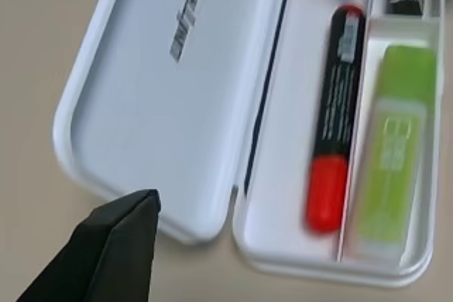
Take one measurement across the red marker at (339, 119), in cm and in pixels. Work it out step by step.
Physical span ≈ 1.6 cm
Endpoints: (319, 116), (353, 121)
Span in the image = √((353 - 319)² + (121 - 116)²) = 34 px
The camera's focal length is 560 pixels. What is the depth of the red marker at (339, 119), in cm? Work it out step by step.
Depth = focal length · physical span / span in the image = 560 · 1.6 / 34 = 26.4 cm
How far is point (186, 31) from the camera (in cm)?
24.7
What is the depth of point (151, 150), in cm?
22.2
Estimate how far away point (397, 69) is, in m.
0.275
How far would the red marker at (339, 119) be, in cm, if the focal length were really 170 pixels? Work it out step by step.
Depth = focal length · physical span / span in the image = 170 · 1.6 / 34 = 8.0 cm
